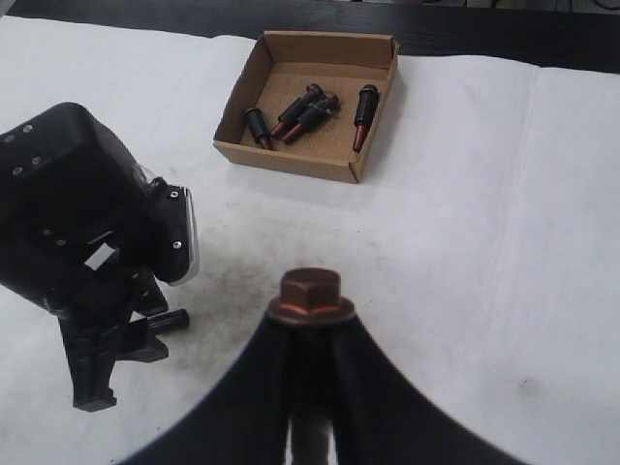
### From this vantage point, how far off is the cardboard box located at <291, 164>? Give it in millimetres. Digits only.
469

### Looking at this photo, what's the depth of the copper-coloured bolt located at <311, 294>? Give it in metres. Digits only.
0.107

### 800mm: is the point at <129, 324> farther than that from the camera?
No

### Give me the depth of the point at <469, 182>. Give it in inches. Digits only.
17.1

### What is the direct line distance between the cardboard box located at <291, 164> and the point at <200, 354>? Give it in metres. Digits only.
0.198

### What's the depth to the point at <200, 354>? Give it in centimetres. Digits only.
43.5

